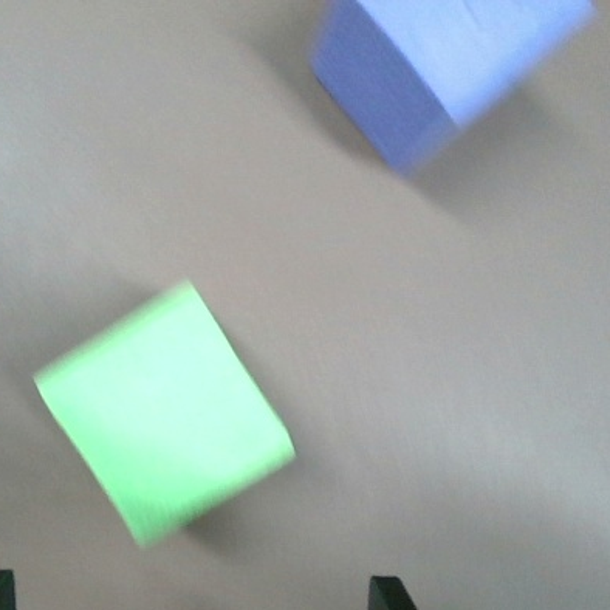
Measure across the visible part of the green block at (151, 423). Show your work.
True size ≈ 5.6 cm
Opposite edges: (88, 465), (242, 365)
Size in the image = √((242 - 88)² + (465 - 365)²) = 184 px
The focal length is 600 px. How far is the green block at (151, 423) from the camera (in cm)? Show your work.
Distance = focal length × true size / size in the image = 600 × 5.6 / 184 = 18.3 cm
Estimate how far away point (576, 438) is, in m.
0.261
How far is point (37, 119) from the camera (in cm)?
24.3
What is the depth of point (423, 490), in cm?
25.6
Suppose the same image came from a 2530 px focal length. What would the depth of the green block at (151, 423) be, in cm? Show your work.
Distance = focal length × true size / size in the image = 2530 × 5.6 / 184 = 77.0 cm
